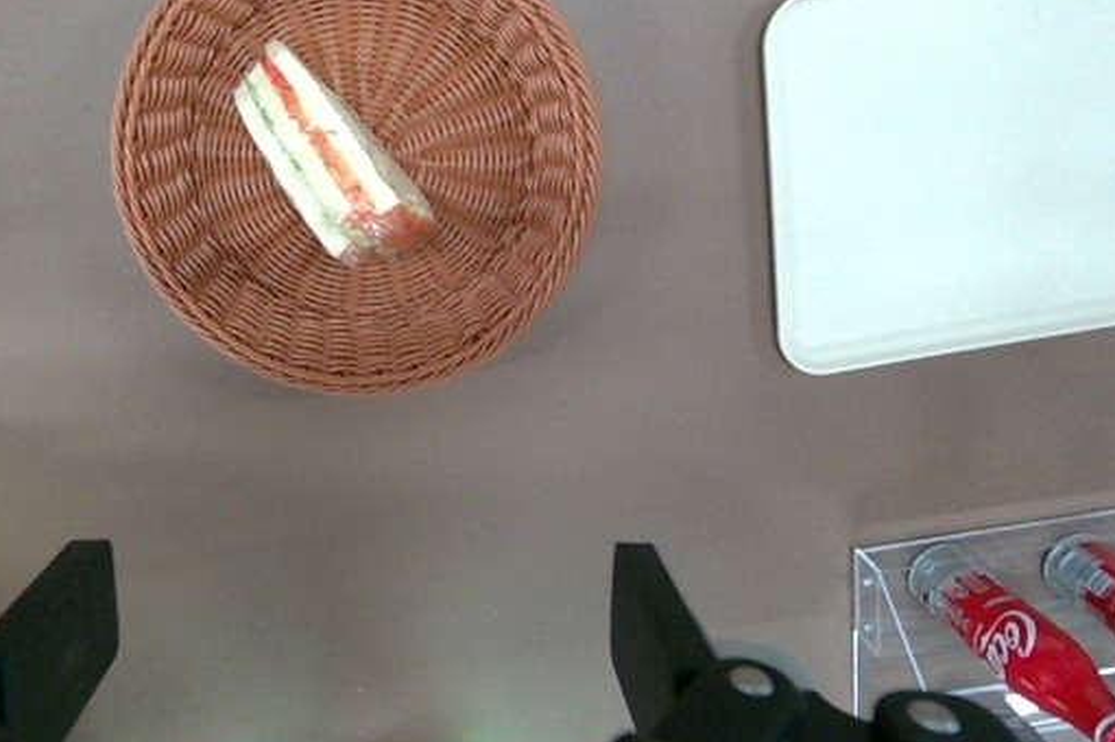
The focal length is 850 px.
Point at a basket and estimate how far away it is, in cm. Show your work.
Pixel: (450, 53)
Opposite edges: (114, 148), (598, 148)
Apparent size = 598 − 114 = 484 px
Actual size ≈ 28.9 cm
Depth = focal length × actual size / apparent size = 850 × 28.9 / 484 = 50.8 cm
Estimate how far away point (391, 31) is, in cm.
52.7
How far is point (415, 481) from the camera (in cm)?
62.6
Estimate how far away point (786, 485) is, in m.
0.640
